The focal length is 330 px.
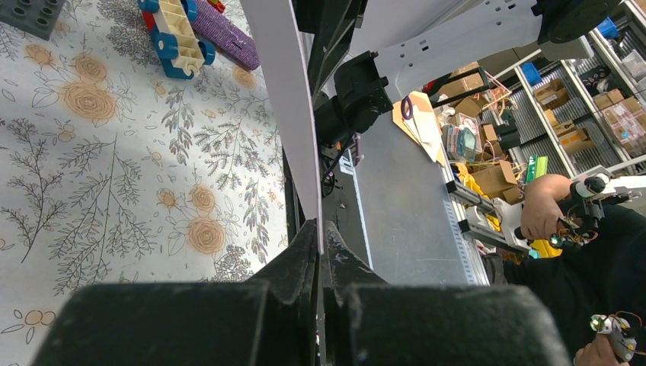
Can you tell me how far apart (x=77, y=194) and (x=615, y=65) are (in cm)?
443.9

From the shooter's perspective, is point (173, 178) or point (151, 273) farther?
point (173, 178)

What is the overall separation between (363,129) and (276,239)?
0.211 meters

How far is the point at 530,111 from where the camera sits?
372.4 cm

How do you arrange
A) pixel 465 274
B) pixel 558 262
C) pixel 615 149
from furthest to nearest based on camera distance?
pixel 615 149
pixel 558 262
pixel 465 274

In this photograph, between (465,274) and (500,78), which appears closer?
(465,274)

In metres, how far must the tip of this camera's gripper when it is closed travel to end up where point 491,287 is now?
0.118

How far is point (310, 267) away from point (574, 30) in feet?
1.516

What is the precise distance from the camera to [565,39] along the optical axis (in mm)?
392

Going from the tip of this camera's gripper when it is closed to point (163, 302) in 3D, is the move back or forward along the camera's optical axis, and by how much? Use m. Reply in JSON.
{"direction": "back", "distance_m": 0.117}

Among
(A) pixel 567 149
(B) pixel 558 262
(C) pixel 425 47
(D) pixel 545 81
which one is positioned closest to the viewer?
(C) pixel 425 47

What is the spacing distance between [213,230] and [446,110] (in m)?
3.088

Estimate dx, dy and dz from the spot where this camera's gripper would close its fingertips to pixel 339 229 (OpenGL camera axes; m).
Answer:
(0.024, -0.046, -0.340)

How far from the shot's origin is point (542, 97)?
3727 millimetres

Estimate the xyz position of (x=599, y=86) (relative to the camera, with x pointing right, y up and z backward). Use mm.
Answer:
(2854, 1035, -3357)

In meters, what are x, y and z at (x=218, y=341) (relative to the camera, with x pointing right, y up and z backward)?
(-0.010, -0.014, -0.030)

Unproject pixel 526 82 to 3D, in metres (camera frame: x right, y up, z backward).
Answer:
(2.387, 1.224, -3.828)

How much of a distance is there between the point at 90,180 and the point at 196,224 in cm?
10.2

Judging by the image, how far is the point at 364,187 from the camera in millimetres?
591

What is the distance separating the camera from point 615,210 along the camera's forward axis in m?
0.898

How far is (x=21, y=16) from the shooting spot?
0.989 ft

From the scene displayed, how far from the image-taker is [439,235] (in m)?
0.718

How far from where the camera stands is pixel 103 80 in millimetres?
335

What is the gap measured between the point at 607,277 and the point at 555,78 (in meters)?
3.686

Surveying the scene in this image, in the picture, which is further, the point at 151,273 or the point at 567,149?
the point at 567,149

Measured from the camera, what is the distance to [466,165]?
129.10 inches

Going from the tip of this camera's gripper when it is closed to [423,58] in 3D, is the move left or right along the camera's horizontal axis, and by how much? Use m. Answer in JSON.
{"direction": "right", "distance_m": 0.132}
